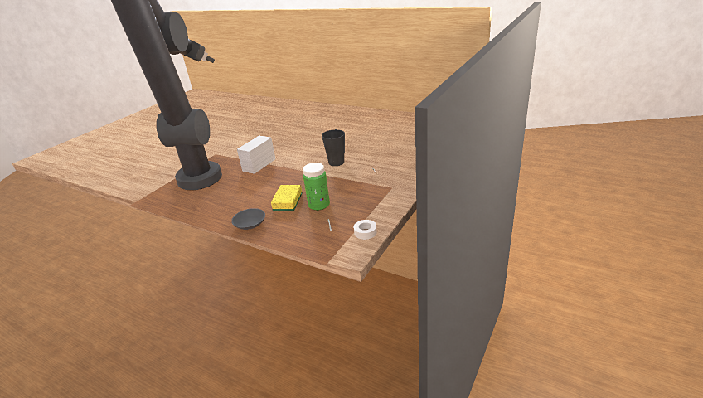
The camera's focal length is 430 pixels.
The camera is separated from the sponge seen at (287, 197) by 1.2 m.
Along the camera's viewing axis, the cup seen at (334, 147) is 1.3 m out.
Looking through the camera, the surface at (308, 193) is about 1.1 m away.
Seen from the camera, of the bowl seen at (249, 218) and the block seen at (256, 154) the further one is the block.
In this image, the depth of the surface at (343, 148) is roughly 1.4 m.
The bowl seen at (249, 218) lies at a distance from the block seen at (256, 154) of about 0.3 m.
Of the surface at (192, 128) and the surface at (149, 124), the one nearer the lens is the surface at (192, 128).
